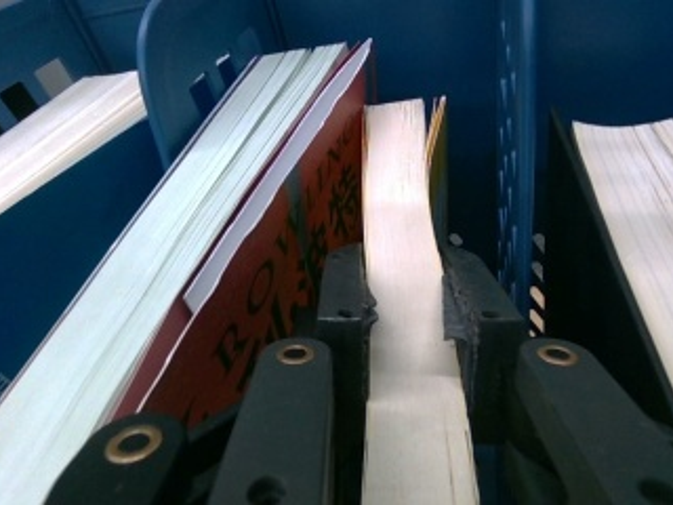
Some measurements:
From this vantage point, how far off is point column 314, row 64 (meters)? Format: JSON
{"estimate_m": 0.129}

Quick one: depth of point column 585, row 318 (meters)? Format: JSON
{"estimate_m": 0.126}

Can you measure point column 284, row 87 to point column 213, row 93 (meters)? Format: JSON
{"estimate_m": 0.022}

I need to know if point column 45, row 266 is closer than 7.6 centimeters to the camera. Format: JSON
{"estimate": false}

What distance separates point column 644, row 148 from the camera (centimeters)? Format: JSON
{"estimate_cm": 12.9}

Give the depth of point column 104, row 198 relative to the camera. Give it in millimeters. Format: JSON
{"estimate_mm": 133}

